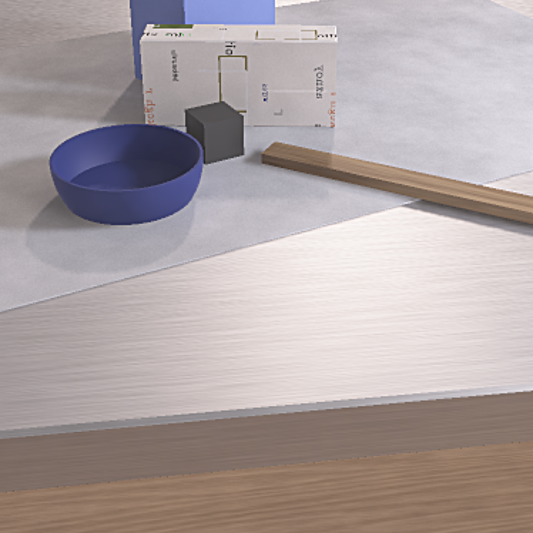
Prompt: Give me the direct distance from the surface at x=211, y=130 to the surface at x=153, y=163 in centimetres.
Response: Approximately 4 centimeters

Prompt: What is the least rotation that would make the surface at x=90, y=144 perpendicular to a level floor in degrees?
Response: Approximately 8°

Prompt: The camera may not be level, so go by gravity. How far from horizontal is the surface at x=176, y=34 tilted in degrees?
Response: Approximately 2°

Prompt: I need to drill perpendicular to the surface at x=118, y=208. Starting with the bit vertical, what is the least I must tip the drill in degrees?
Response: Approximately 77°

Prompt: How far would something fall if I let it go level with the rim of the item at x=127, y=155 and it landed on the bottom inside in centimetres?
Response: Approximately 2 centimeters

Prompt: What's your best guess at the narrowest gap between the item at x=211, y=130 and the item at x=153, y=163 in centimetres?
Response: Approximately 1 centimeter

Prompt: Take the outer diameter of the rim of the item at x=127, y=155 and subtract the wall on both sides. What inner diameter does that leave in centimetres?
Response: Approximately 7 centimeters

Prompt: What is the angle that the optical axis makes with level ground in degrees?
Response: Approximately 33°

